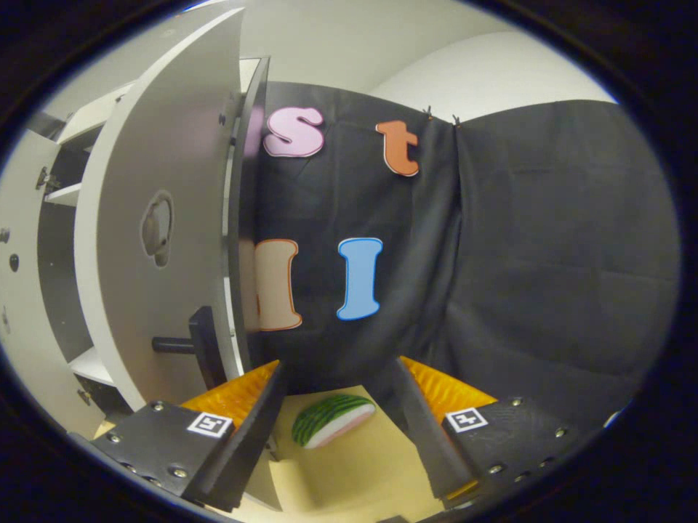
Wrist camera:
### Quick one: point <442, 111> or point <366, 132>, which is farther out from the camera?
Point <442, 111>.

### Which is closer: point <374, 128>, point <238, 210>?
Point <238, 210>.

### Which is further off, point <355, 222> or point <459, 182>?
Point <459, 182>.

### Depth to point <441, 225>, please. [cm] Round it.
89 centimeters.

